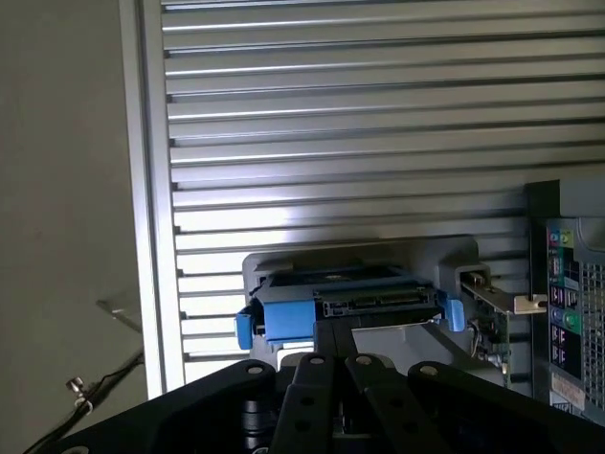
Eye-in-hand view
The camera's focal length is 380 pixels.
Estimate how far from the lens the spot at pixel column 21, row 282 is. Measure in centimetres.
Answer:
Approximately 121.6 centimetres.
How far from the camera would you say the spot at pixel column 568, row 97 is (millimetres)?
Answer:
346 millimetres, roughly.
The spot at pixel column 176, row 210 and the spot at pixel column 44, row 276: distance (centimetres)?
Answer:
114.0 centimetres or so.
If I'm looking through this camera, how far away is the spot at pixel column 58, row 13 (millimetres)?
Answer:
Approximately 1180 millimetres.
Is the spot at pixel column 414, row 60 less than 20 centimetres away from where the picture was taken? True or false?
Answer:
False
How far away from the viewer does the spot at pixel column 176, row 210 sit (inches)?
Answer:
It's 13.7 inches away.
